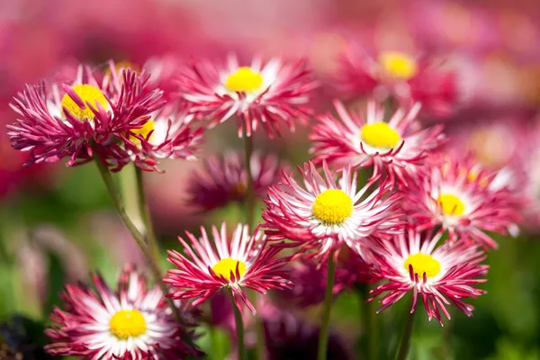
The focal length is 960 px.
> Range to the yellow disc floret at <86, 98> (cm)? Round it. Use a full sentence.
The yellow disc floret at <86, 98> appears at a camera distance of 26 centimetres.
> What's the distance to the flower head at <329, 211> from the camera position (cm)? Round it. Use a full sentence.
The flower head at <329, 211> lies at roughly 26 centimetres from the camera.
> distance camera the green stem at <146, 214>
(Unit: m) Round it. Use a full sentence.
The distance between the lens and the green stem at <146, 214> is 0.28 metres.
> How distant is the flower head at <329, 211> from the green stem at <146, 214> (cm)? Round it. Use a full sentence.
From the green stem at <146, 214> to the flower head at <329, 211> it is 6 centimetres.
